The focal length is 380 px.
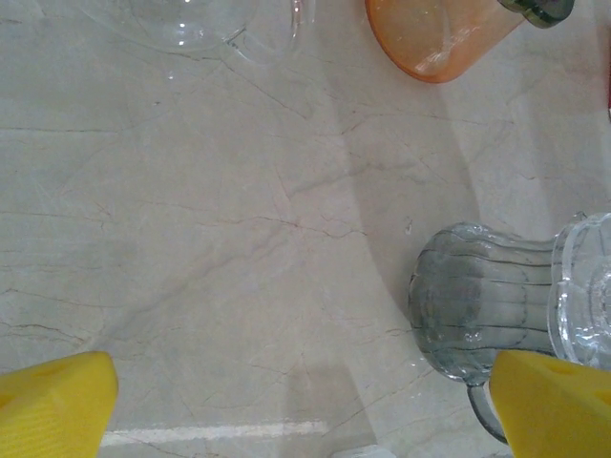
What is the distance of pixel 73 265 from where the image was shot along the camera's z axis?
0.169 meters

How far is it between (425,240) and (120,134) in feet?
0.676

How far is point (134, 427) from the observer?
0.175 metres

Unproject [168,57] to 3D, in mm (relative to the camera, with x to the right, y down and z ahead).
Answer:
(-69, -91, 195)

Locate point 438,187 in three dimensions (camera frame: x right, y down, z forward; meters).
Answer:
(0.104, -0.032, 0.280)

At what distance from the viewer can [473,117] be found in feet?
1.002

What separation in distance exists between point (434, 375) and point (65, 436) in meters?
0.246

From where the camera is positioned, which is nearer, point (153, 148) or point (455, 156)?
point (153, 148)

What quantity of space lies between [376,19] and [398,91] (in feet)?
0.163

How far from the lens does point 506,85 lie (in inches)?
12.98

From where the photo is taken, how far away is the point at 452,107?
11.60 inches

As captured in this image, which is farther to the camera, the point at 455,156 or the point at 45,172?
the point at 455,156

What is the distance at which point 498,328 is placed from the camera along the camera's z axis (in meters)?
0.200

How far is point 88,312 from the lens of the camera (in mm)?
170

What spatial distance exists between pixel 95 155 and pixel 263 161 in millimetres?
86

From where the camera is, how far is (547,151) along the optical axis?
1.157ft

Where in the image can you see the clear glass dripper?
(482, 305)

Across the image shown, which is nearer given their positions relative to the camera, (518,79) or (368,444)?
(368,444)
